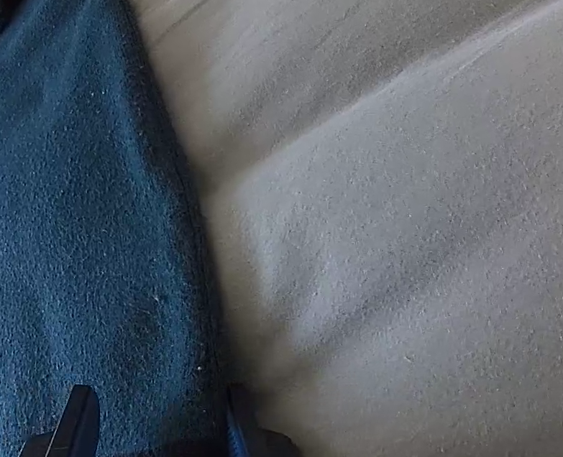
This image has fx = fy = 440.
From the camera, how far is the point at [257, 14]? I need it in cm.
17.6 cm
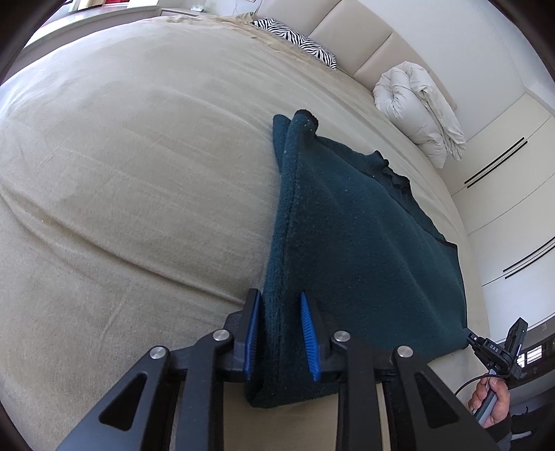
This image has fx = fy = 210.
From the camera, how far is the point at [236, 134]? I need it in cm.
16.0 cm
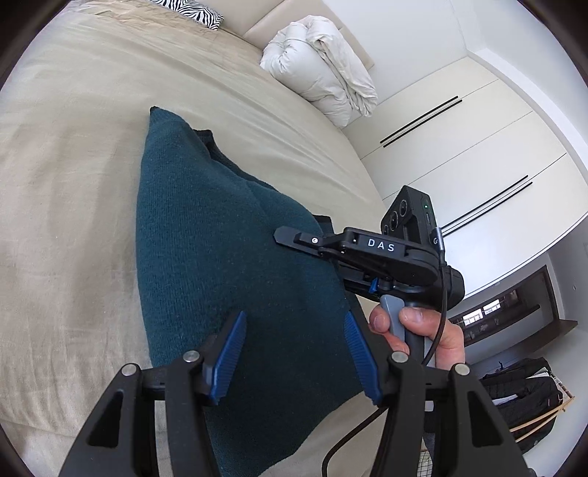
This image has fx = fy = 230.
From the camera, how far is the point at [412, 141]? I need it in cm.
159.2 cm
